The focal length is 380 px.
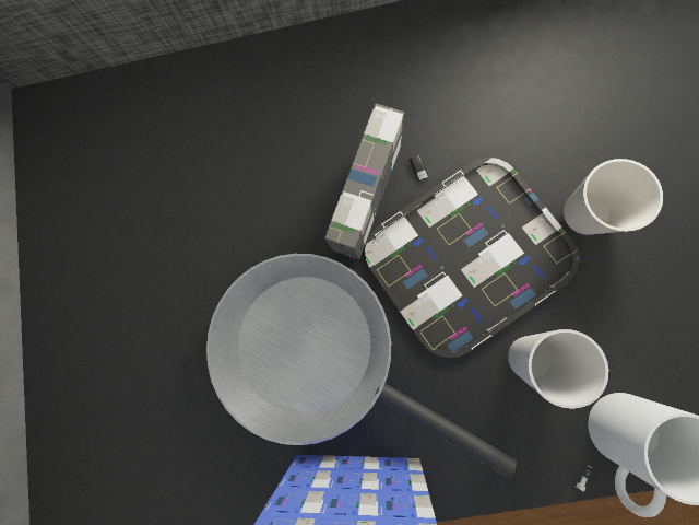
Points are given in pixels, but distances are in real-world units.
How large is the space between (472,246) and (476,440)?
0.802 ft

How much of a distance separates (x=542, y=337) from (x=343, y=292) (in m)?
0.252

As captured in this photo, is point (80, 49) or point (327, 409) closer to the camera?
point (327, 409)

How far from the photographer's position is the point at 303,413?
1.691ft

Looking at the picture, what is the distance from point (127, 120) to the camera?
1.986 feet

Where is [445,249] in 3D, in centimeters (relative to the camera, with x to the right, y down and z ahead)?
(13.3, -1.7, 53.2)

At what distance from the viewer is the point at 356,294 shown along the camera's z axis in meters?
0.520

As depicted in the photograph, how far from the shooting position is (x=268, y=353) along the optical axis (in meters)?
0.531

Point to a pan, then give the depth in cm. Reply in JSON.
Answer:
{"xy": [312, 357], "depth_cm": 52.5}

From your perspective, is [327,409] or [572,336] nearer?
[572,336]

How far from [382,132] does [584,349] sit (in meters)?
0.340

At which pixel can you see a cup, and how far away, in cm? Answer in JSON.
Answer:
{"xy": [561, 366], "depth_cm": 47.4}

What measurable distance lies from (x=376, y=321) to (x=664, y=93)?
1.702 ft

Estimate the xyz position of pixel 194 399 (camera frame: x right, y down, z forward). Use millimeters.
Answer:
(-216, 192, 534)

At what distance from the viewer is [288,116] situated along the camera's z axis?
0.583 metres

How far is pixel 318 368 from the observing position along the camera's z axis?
20.57 inches

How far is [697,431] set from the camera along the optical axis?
415 millimetres

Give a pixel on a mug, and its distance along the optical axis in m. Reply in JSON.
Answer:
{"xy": [668, 447], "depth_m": 0.457}

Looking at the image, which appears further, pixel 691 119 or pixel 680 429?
pixel 691 119

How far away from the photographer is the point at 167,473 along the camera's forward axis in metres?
0.524

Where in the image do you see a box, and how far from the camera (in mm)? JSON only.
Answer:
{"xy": [366, 182], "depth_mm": 461}
